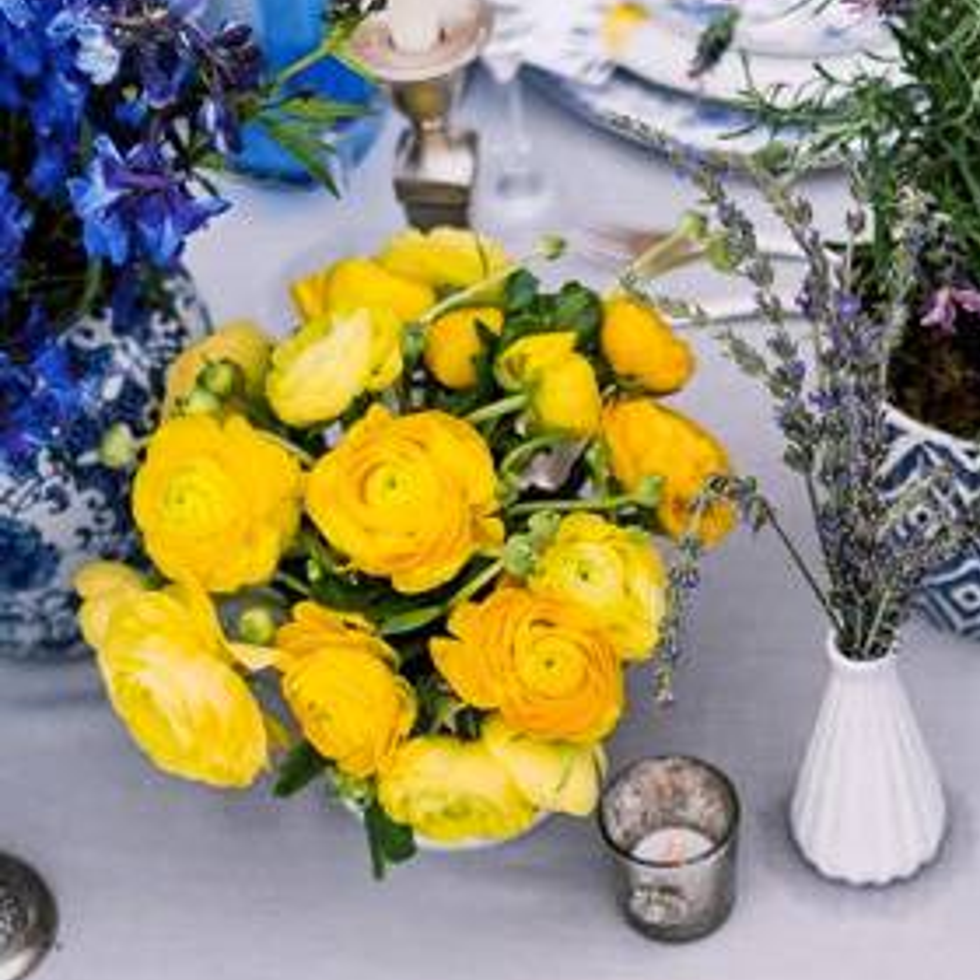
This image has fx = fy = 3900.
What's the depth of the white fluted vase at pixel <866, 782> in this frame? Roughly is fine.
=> 1.5m.
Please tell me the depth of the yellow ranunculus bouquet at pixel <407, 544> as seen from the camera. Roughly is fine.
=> 1.4m.
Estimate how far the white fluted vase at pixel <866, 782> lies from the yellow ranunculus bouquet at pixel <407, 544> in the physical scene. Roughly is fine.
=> 0.2m.
